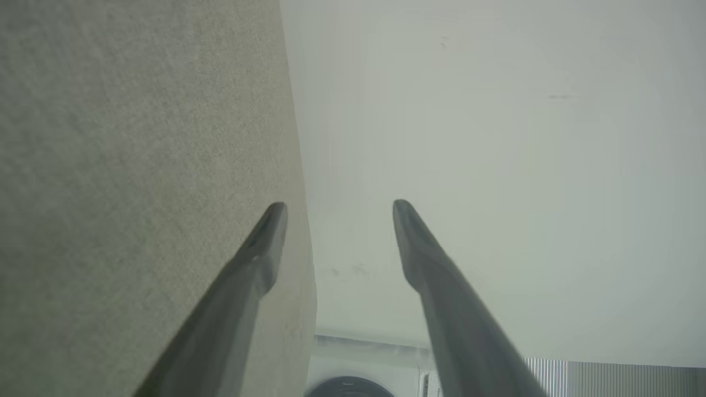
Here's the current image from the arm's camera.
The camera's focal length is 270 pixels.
How far away from the viewer does pixel (138, 175) sit? Answer in a sentence. -> The distance from the camera to pixel (138, 175) is 4.8 inches.
Can you see whether pixel (131, 267) or pixel (352, 112) is farther from the camera? Answer in a sentence. -> Comparing pixel (352, 112) and pixel (131, 267), the more distant object is pixel (352, 112).
How far back from the lens is pixel (600, 183)? Answer in a sentence. -> Pixel (600, 183) appears at a camera distance of 24.6 inches.
Depth-wise, which is further back, pixel (231, 107) or pixel (359, 109)? Answer in a sentence. -> Comparing how far pixel (231, 107) and pixel (359, 109) are from the camera, the farther is pixel (359, 109).
Estimate the real-world distance between pixel (600, 183) and pixel (566, 164). Answer in a sentence. -> Pixel (600, 183) and pixel (566, 164) sit about 4.3 inches from each other.
distance from camera to pixel (566, 164)? Answer in a sentence. -> Along the camera's viewing axis, pixel (566, 164) is 24.1 inches out.
